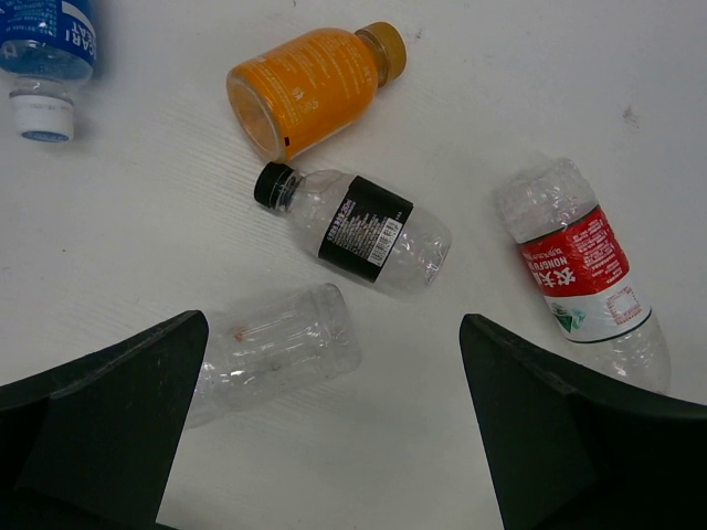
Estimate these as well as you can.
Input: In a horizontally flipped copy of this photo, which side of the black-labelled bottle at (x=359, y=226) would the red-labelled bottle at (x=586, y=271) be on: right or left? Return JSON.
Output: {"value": "left"}
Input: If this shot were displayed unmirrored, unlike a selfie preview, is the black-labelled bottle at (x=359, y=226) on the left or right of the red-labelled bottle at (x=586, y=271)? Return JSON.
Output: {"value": "left"}
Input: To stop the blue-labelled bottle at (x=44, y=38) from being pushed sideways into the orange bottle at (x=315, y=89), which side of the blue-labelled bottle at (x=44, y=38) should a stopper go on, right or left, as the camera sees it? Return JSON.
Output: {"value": "right"}
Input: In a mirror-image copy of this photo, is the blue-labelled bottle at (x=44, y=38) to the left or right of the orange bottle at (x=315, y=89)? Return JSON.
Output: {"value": "right"}
